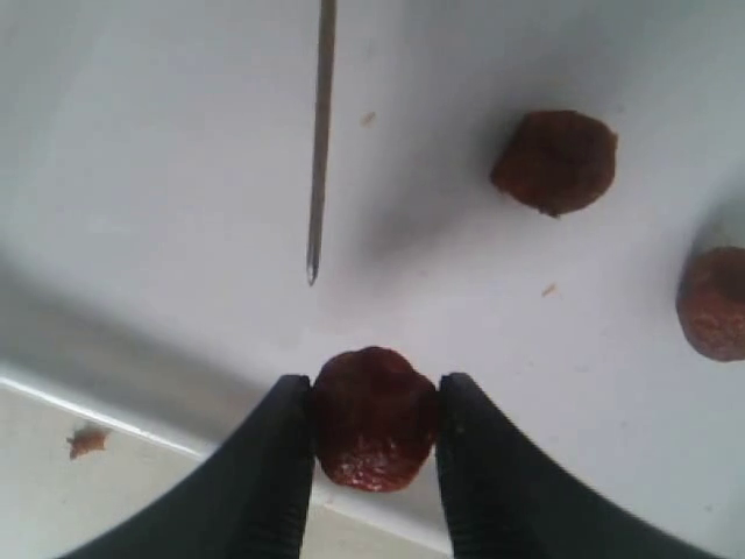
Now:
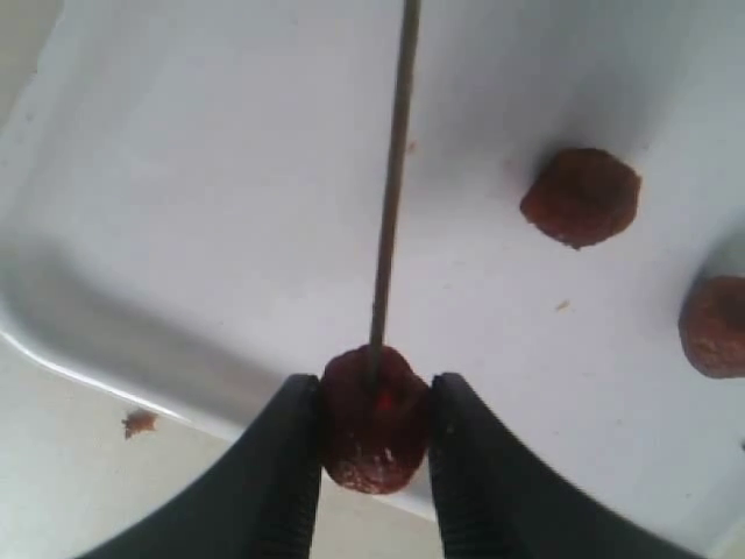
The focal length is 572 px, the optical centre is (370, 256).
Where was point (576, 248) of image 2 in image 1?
[555, 216]
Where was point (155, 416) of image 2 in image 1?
[106, 432]
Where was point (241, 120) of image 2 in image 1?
[184, 90]
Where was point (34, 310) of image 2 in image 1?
out of view
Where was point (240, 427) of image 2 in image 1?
[199, 441]
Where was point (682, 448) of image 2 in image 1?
[696, 453]
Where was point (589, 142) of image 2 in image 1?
[560, 107]
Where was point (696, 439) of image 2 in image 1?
[710, 442]
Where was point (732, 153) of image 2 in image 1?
[713, 115]
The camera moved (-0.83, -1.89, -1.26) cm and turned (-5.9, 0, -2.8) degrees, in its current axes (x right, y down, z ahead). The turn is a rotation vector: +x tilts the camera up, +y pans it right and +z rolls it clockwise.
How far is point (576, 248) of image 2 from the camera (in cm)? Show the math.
In image 1: (555, 216)
Lens distortion: small
Without the rotation = (555, 216) rotated by (5.9, 0, 2.8) degrees = (560, 165)
Parallax in y = 165 - 248 = -83 px
Pixels from centre = 165 - 256 = -91 px
Depth = (focal length × move down - pixels from centre × move ahead) / parallax = (572 × (-1.89) - (-91) × (-1.26)) / (-83) = (-1081.08 - 114.66) / (-83) = -1195.74 / (-83) = 14.4 cm
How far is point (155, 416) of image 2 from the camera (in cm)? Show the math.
In image 1: (106, 432)
Lens distortion: small
Without the rotation = (106, 432) rotated by (5.9, 0, 2.8) degrees = (106, 357)
Parallax in y = 357 - 416 = -59 px
Pixels from centre = 357 - 256 = 101 px
Depth = (focal length × move down - pixels from centre × move ahead) / parallax = (572 × (-1.89) - 101 × (-1.26)) / (-59) = (-1081.08 - (-127.26)) / (-59) = -953.82 / (-59) = 16.2 cm
